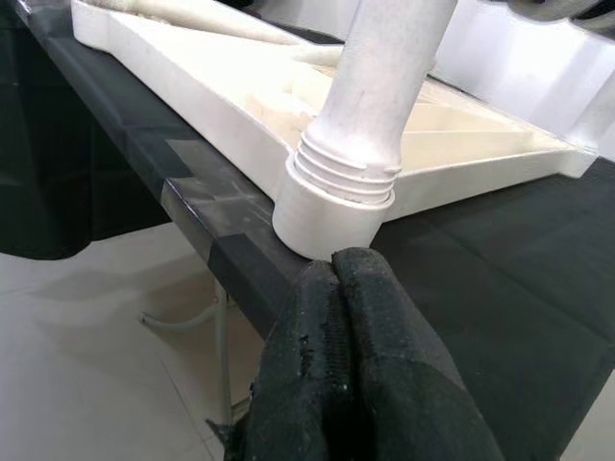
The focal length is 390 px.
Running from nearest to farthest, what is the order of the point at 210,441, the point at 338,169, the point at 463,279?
the point at 338,169 → the point at 463,279 → the point at 210,441

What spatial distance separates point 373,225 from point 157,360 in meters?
0.79

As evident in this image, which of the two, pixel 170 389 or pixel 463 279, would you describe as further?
pixel 170 389

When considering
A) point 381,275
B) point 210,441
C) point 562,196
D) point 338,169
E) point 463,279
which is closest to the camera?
point 381,275

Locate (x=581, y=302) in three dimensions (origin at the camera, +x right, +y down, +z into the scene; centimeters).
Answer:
(17.7, 4.6, 25.0)

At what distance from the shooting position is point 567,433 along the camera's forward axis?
15.9 cm

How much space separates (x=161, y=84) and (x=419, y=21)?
235 millimetres

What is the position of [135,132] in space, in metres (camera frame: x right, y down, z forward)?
(-0.118, -0.068, 0.263)

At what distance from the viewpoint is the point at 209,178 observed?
0.792ft

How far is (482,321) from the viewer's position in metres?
0.20

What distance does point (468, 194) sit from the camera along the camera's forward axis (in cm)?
32.7

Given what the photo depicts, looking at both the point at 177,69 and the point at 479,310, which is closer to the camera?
the point at 479,310

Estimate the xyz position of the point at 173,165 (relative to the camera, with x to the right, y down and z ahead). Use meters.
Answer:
(-0.085, -0.041, 0.242)

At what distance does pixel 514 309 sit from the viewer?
22.0cm

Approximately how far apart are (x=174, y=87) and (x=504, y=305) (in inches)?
10.83

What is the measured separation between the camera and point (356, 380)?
0.06 metres

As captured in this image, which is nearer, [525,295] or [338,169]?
[338,169]

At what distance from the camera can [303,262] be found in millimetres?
196

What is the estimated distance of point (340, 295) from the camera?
0.07 metres

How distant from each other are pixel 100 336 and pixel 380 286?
91.9 centimetres

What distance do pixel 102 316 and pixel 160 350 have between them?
0.15m

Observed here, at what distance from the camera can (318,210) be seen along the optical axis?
18.3cm

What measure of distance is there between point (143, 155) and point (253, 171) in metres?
0.07
